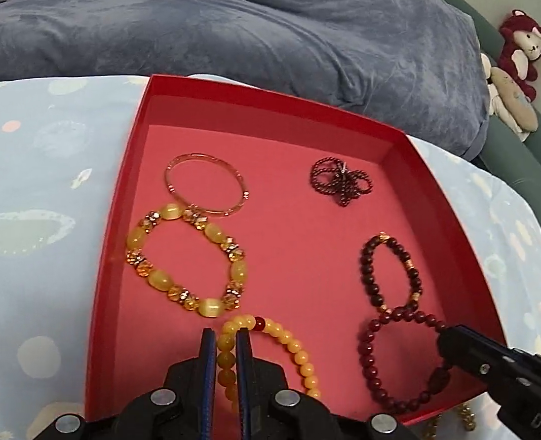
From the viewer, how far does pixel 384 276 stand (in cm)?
21.9

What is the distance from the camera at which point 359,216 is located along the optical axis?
0.829 ft

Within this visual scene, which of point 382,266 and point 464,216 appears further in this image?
point 464,216

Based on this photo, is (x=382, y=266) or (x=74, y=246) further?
(x=382, y=266)

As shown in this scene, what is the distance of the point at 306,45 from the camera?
0.71 meters

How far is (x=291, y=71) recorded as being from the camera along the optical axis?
2.334 feet

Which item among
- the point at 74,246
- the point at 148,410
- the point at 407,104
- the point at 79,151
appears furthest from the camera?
the point at 407,104

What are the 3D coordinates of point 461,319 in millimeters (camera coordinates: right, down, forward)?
(150, 69, 198)

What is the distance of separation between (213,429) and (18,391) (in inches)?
3.89

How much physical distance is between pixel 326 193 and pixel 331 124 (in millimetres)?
68

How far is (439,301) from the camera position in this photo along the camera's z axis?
0.730 ft

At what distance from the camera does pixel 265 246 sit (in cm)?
20.1

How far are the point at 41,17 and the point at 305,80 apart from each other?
691 mm

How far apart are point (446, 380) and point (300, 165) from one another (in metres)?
0.20

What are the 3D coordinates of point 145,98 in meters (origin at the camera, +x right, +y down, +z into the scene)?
(-0.081, -0.085, 0.189)

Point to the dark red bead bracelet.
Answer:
[402,363]

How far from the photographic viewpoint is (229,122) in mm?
255

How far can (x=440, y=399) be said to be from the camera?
16.5cm
